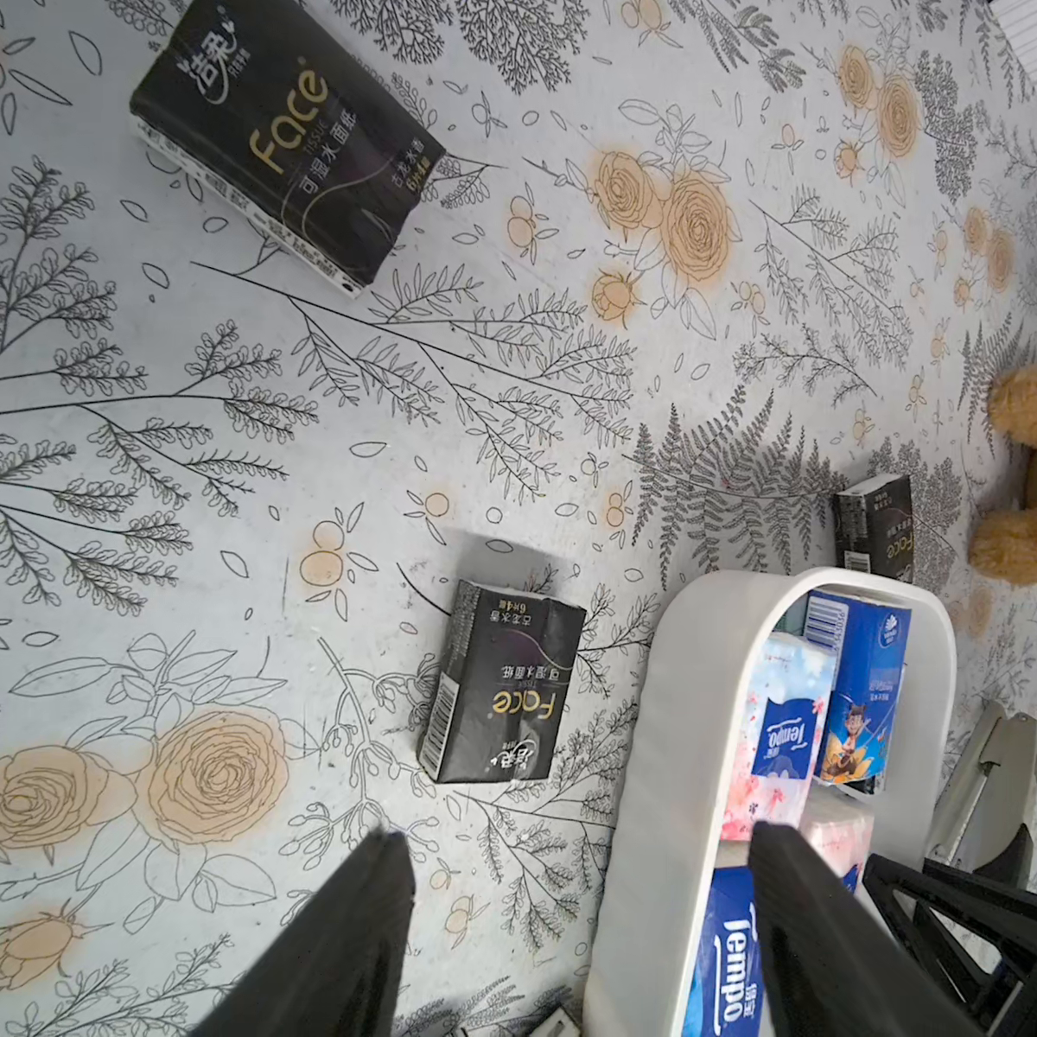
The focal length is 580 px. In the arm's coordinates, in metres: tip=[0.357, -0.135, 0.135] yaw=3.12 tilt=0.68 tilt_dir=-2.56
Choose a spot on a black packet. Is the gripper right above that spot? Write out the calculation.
Black packet: at (251, 102)
Where the gripper would land: (365, 648)
Offset right in the picture: about -0.029 m
Offset up in the picture: about 0.142 m
Picture right, in the arm's axes = (cos(yaw), sin(yaw)) = (cos(3.12), sin(3.12)) = (-1.000, 0.022)
Picture up, in the arm's axes = (-sin(yaw), cos(yaw)) = (-0.022, -1.000)
Move = offset right * picture right + offset up * picture up = -0.029 * (-1.000, 0.022) + 0.142 * (-0.022, -1.000) = (0.026, -0.143) m
New position = tip + move = (0.357, -0.135) + (0.026, -0.143) = (0.383, -0.278) m
Length of the move = sqrt(0.026^2 + (-0.143)^2) = 0.145 m
Lined up (within 0.02 m)? 0.145 >= 0.02, so no
